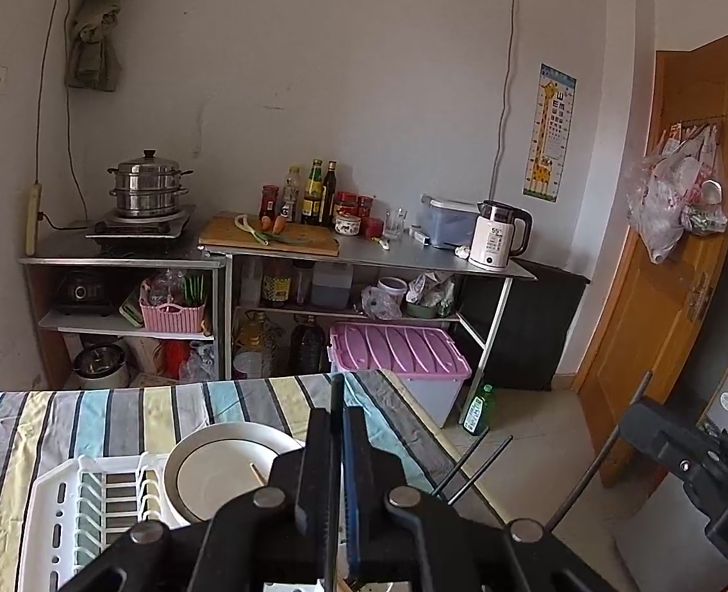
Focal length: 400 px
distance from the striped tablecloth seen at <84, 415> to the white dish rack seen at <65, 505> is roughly 164 millimeters
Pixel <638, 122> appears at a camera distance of 1469 millimeters.
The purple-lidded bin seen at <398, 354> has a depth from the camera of 1501 millimeters.
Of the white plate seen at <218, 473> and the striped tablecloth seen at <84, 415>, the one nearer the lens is the white plate.
